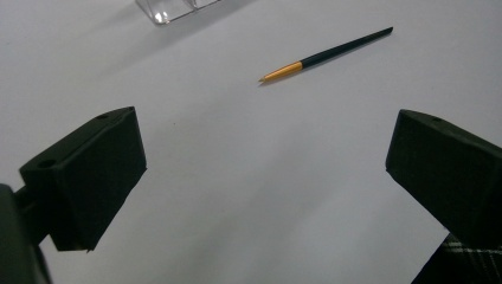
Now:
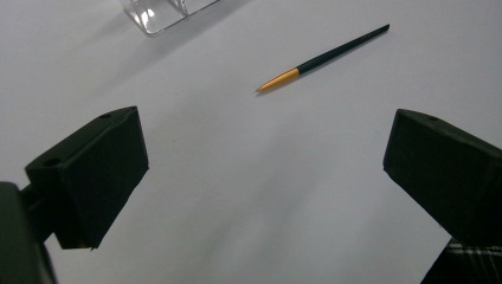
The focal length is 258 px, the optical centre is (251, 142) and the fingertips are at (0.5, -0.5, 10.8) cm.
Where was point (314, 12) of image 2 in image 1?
[319, 12]
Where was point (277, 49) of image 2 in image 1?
[282, 44]
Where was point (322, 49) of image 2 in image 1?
[326, 45]
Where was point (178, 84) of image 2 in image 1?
[182, 71]
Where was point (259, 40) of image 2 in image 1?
[265, 35]
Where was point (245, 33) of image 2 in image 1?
[251, 28]
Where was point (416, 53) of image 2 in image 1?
[418, 55]
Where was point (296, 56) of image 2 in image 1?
[299, 51]
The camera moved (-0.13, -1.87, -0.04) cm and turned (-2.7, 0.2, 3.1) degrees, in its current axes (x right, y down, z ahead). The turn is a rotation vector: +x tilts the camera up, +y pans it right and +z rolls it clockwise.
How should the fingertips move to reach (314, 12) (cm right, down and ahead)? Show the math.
In image 1: (319, 12)
Lens distortion: small
With the camera's turn undone = (319, 12) rotated by (2.7, -0.2, -3.1) degrees = (312, -7)
Parallax in y = -7 - 12 = -19 px
Pixels from centre = -7 - 142 = -149 px
Depth = (focal length * move down - pixels from centre * move ahead) / parallax = (258 * (-1.87) - (-149) * (-0.04)) / (-19) = (-482.46 - 5.96) / (-19) = -488.42 / (-19) = 25.7 cm
Right of the camera ~ 6.4 cm
Down from the camera ~ -13.1 cm
From the fingertips = (right, down, depth) - fingertips = (6.4, -13.1, 25.7) - (0.5, -0.5, 10.8) = (5.9, -12.6, 14.9) cm
Between the fingers? no
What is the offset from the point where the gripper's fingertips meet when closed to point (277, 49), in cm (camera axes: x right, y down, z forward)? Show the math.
In image 1: (282, 44)
Lens distortion: small
With the camera's turn undone = (282, 44) rotated by (2.7, -0.2, -3.1) degrees = (276, 28)
Parallax in y = 28 - 49 = -21 px
Pixels from centre = 28 - 142 = -114 px
Depth = (focal length * move down - pixels from centre * move ahead) / parallax = (258 * (-1.87) - (-114) * (-0.04)) / (-21) = (-482.46 - 4.56) / (-21) = -487.02 / (-21) = 23.2 cm
Right of the camera = (x - centre x) * depth / focal length = (277 - 251) * 23.2 / 258 = 2.3 cm
Down from the camera = (y - centre y) * depth / focal length = (49 - 142) * 23.2 / 258 = -8.4 cm
From the fingertips = (right, down, depth) - fingertips = (2.3, -8.4, 23.2) - (0.5, -0.5, 10.8) = (1.8, -7.9, 12.4) cm
Between the fingers? no
